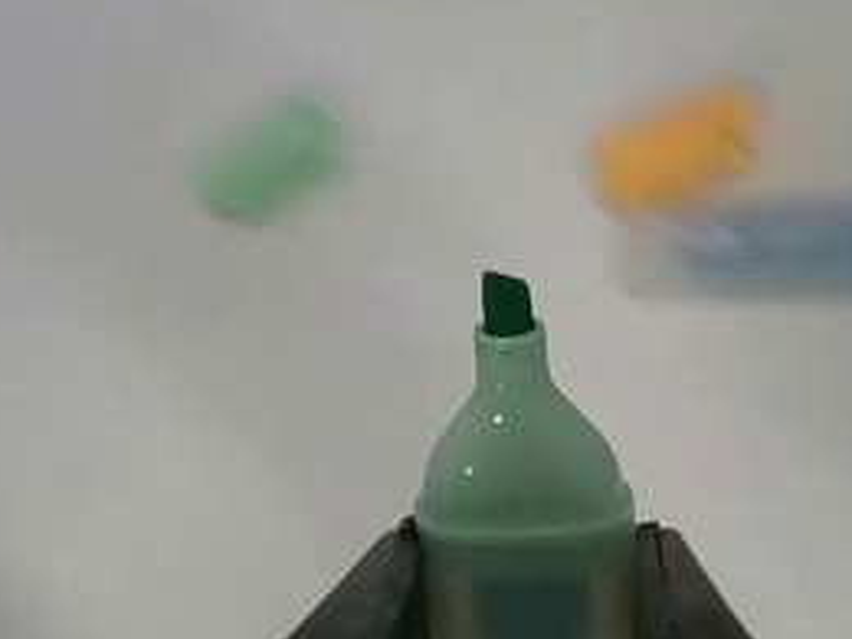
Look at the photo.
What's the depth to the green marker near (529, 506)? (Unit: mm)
About 132 mm
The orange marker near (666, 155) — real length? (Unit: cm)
About 4.6 cm
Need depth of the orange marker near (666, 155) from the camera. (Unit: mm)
About 339 mm
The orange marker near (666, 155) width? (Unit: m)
About 0.026 m
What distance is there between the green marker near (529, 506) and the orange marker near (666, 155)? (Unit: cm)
About 22.1 cm
